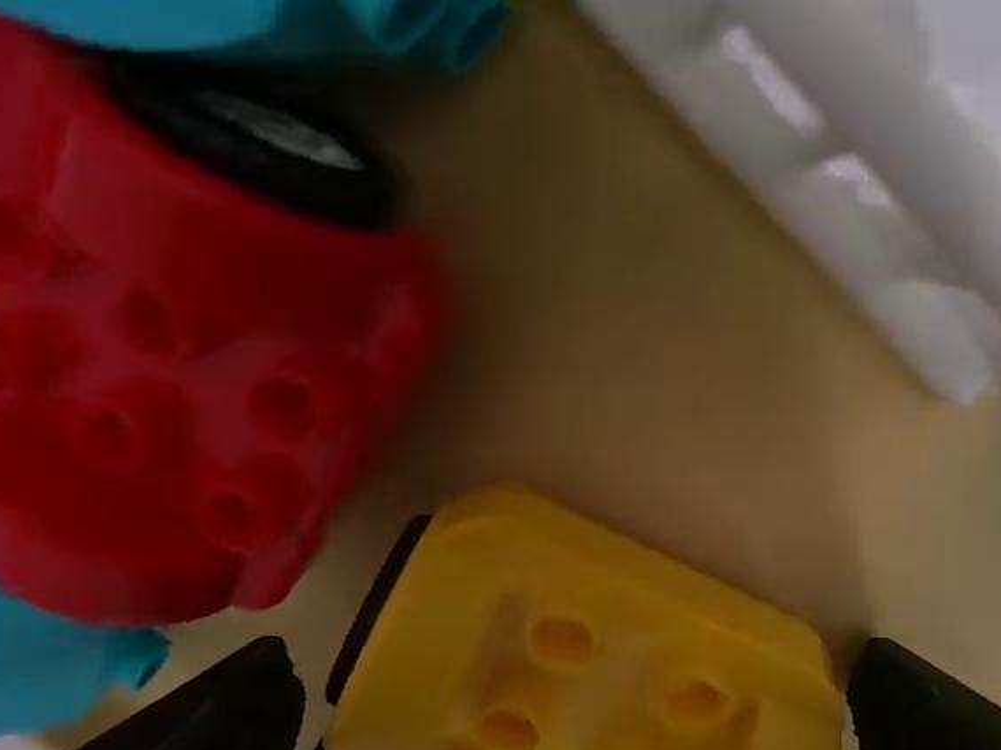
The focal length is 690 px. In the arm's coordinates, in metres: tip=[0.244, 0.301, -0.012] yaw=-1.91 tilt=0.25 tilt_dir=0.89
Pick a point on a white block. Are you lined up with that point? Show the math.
White block: at (789, 132)
Where the gripper would land: (569, 677)
Gap right in the picture ≈ 0.022 m
Gap up in the picture ≈ 0.069 m
Picture right, in the arm's axes = (cos(yaw), sin(yaw)) = (cos(-1.91), sin(-1.91)) = (-0.333, -0.943)
Picture up, in the arm's axes = (-sin(yaw), cos(yaw)) = (0.943, -0.333)
Move = gap right × picture right + gap up × picture up = 0.022 × (-0.333, -0.943) + 0.069 × (0.943, -0.333) = (0.058, -0.044) m
Goal = tip + move = (0.244, 0.301) + (0.058, -0.044) = (0.302, 0.257) m
Distance to move = √(0.058² + (-0.044)²) = 0.073 m
Lined up (within 0.02 m)? 0.073 ≥ 0.02, so no
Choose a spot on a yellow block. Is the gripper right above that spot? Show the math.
Yellow block: at (569, 641)
Where the gripper would land: (569, 677)
Gap right in the picture ≈ 0.002 m
Gap up in the picture ≈ 0.013 m
Picture right, in the arm's axes = (cos(yaw), sin(yaw)) = (cos(-1.91), sin(-1.91)) = (-0.333, -0.943)
Picture up, in the arm's axes = (-sin(yaw), cos(yaw)) = (0.943, -0.333)
Move = gap right × picture right + gap up × picture up = 0.002 × (-0.333, -0.943) + 0.013 × (0.943, -0.333) = (0.012, -0.006) m
Goal = tip + move = (0.244, 0.301) + (0.012, -0.006) = (0.256, 0.295) m
Distance to move = √(0.012² + (-0.006)²) = 0.013 m
Lined up (within 0.02 m)? 0.013 < 0.02, so yes
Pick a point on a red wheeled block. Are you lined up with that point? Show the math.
Red wheeled block: at (167, 389)
Where the gripper would land: (569, 677)
Gap right in the picture ≈ -0.046 m
Gap up in the picture ≈ 0.042 m
Picture right, in the arm's axes = (cos(yaw), sin(yaw)) = (cos(-1.91), sin(-1.91)) = (-0.333, -0.943)
Picture up, in the arm's axes = (-sin(yaw), cos(yaw)) = (0.943, -0.333)
Move = gap right × picture right + gap up × picture up = -0.046 × (-0.333, -0.943) + 0.042 × (0.943, -0.333) = (0.055, 0.029) m
Goal = tip + move = (0.244, 0.301) + (0.055, 0.029) = (0.299, 0.330) m
Distance to move = √(0.055² + 0.029²) = 0.062 m
Lined up (within 0.02 m)? 0.062 ≥ 0.02, so no
